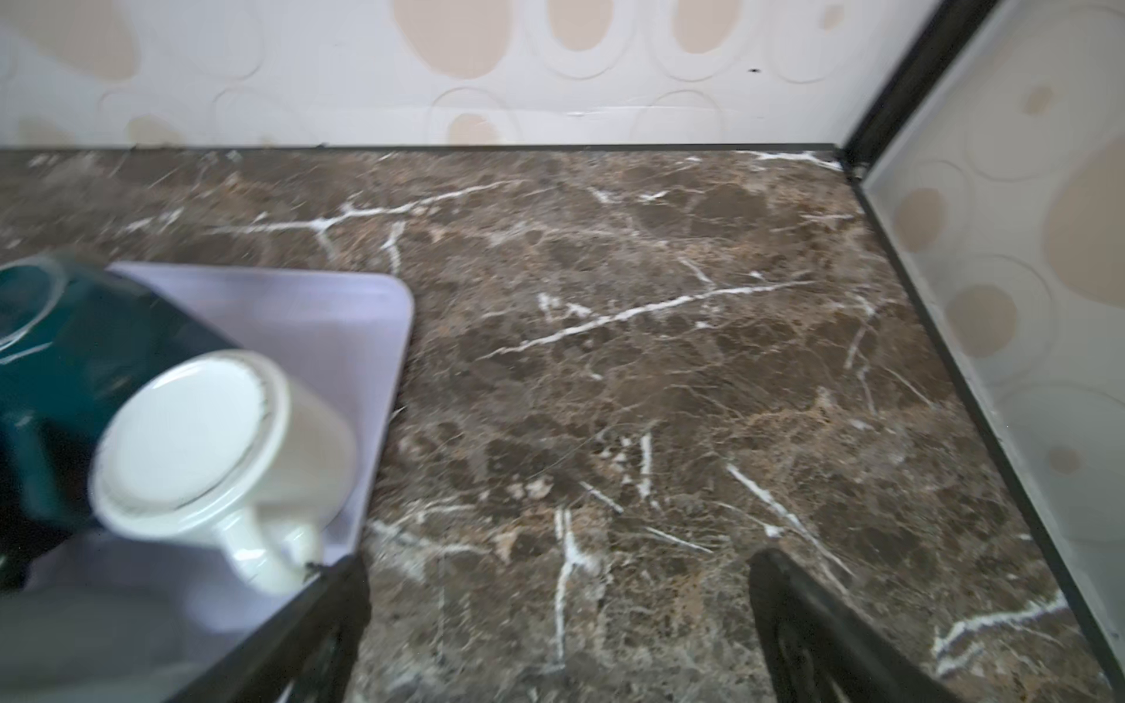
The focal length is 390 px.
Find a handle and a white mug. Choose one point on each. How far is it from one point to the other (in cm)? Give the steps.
Handle: at (271, 569), depth ≈ 17.7 cm
White mug: at (224, 457), depth ≈ 17.1 cm
Difference across the image ≈ 5.1 cm
Depth difference = 17.7 - 17.1 = 0.6 cm
Total distance = sqrt(difference across the image^2 + depth difference^2) = sqrt(5.1^2 + 0.6^2) = 5.1 cm
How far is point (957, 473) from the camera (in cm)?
25.5
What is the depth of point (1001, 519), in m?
0.24
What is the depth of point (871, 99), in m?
0.40
